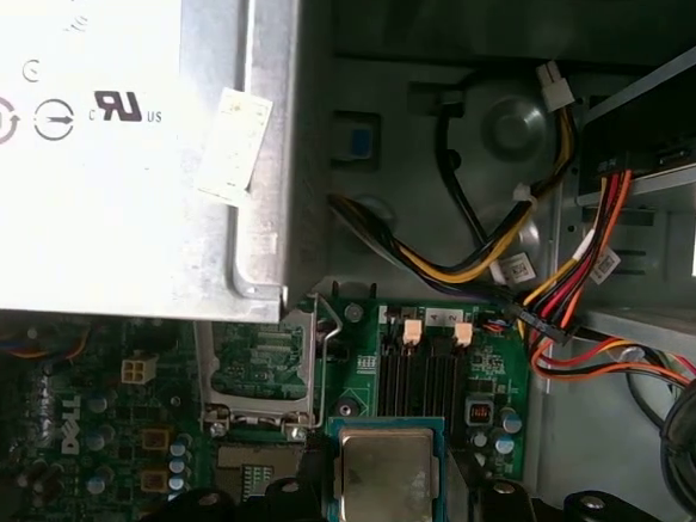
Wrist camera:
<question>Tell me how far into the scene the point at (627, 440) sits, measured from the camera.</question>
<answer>around 22.5 centimeters</answer>
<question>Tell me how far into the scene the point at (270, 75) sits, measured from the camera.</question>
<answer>around 6.5 centimeters</answer>
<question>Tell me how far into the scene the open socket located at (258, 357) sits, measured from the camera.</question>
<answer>around 20.7 centimeters</answer>
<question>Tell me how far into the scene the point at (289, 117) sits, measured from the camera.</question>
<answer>around 6.5 centimeters</answer>
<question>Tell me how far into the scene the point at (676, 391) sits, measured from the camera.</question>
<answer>around 19.3 centimeters</answer>
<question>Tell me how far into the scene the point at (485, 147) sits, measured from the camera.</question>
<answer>around 21.6 centimeters</answer>
